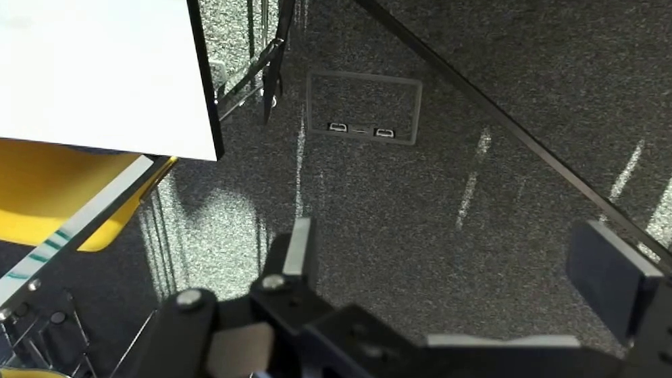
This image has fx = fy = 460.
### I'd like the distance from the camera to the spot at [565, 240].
Looks like 1.53m.

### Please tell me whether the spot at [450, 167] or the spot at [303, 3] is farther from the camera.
The spot at [450, 167].

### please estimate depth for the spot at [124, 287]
Somewhere near 2.18m.

